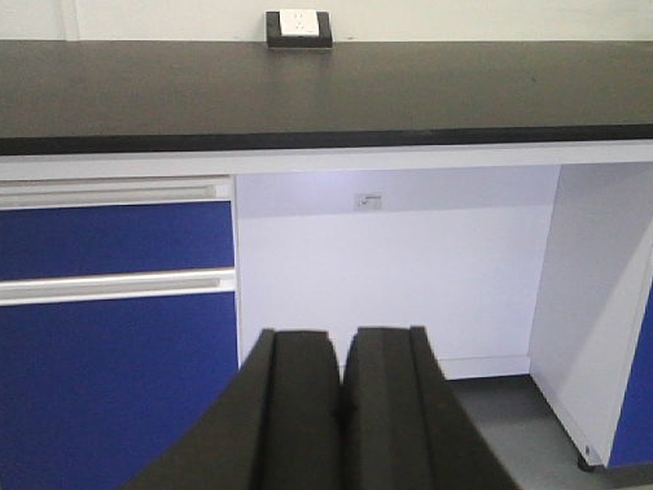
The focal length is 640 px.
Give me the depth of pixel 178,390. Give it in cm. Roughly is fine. Roughly 105 centimetres.
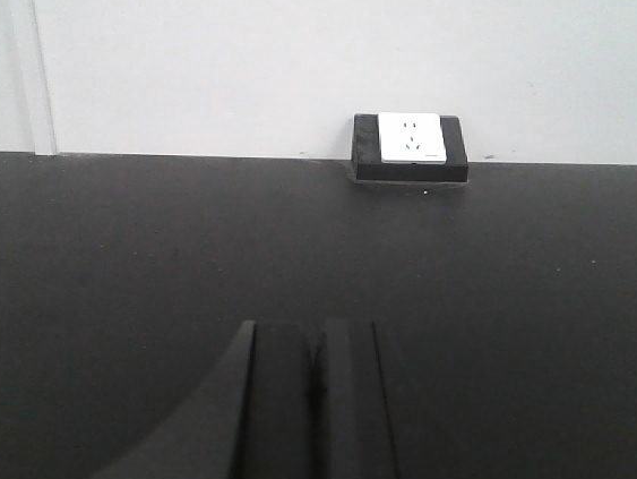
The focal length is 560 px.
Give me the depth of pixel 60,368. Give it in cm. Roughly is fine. Roughly 39 centimetres.
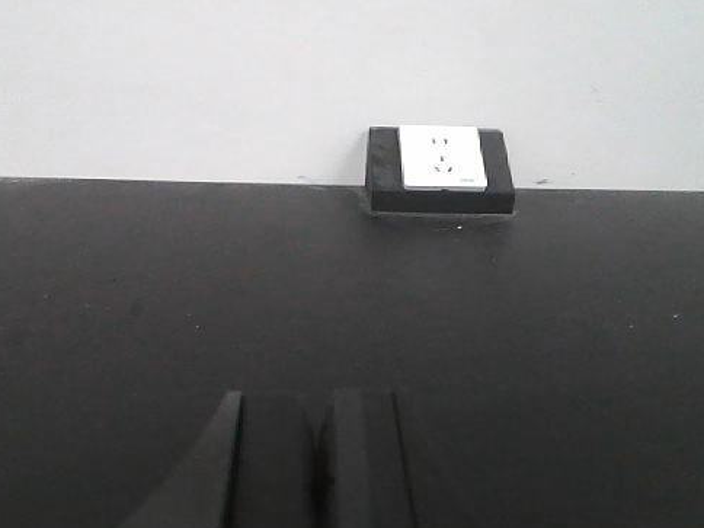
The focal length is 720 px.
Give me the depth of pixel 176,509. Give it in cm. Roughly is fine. Roughly 9 centimetres.
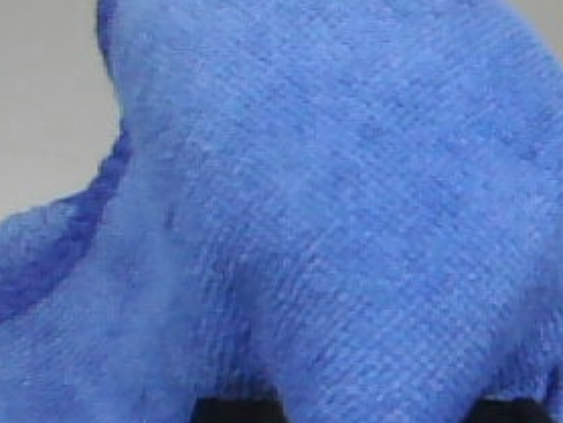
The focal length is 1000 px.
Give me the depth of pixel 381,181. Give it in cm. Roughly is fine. Roughly 11 centimetres.
